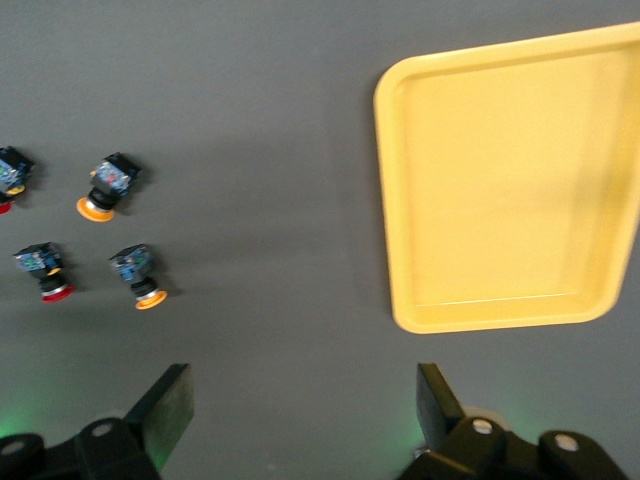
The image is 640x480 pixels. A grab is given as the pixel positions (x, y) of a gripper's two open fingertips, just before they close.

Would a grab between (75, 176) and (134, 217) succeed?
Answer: Yes

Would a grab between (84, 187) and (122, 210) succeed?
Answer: Yes

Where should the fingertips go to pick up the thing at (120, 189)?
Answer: [[90, 169], [134, 201]]

